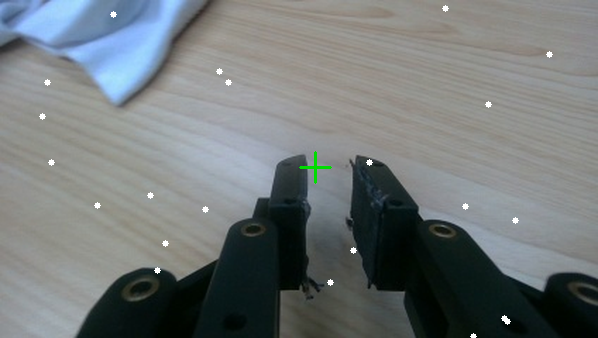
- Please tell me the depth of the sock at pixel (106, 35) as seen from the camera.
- about 15.8 centimeters
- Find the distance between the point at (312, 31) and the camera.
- about 17.8 centimeters
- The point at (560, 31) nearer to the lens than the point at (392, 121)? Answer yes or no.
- no
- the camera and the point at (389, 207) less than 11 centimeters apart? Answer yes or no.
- yes
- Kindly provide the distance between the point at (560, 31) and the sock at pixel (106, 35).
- about 24.9 centimeters
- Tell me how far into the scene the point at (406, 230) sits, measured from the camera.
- about 7.3 centimeters
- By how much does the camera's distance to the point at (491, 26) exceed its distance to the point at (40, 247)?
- about 5.6 centimeters
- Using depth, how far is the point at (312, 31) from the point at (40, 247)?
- about 16.7 centimeters
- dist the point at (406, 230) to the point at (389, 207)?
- about 0.7 centimeters
